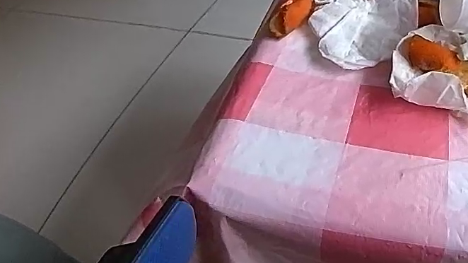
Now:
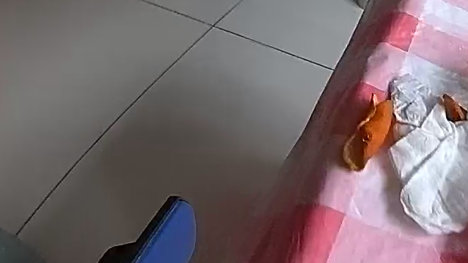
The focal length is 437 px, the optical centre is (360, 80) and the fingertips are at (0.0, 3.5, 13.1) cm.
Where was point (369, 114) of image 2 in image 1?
out of view
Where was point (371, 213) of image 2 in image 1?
[296, 64]
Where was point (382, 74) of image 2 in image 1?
out of view
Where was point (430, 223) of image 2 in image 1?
[346, 61]
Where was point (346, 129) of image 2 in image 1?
[275, 16]
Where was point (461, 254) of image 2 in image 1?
[379, 85]
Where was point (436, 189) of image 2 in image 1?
[351, 41]
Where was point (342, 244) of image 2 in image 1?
[270, 85]
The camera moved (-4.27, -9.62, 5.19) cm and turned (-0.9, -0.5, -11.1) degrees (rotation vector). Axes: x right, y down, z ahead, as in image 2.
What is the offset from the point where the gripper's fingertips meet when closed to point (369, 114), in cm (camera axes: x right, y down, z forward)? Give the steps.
Match in image 1: out of view, so can't triangulate
Estimated depth: about 27.4 cm
Right of the camera = (x - centre x) * depth / focal length = (369 - 360) * 27.4 / 437 = 0.6 cm
Down from the camera = (y - centre y) * depth / focal length = (114 - 80) * 27.4 / 437 = 2.1 cm
From the fingertips = (right, down, depth) - fingertips = (0.6, 2.1, 27.4) - (0.0, 3.5, 13.1) = (0.6, -1.4, 14.3) cm
Between the fingers? no
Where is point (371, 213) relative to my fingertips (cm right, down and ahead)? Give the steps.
Match in image 1: (296, 64)
Lens distortion: small
Corrected for the turn = (296, 64) rotated by (0.9, 0.5, 11.1) degrees = (305, 46)
Shift in y = 46 - 213 = -167 px
Pixels from centre = 46 - 80 = -34 px
Depth = (focal length * move down - pixels from centre * move ahead) / shift = (437 * (-9.62) - (-34) * 5.19) / (-167) = (-4203.94 - (-176.46)) / (-167) = -4027.48 / (-167) = 24.1 cm
Right of the camera: about 0.6 cm
Down from the camera: about 7.6 cm
From the fingertips = (right, down, depth) - fingertips = (0.6, 7.6, 24.1) - (0.0, 3.5, 13.1) = (0.6, 4.1, 11.0) cm
Between the fingers? no
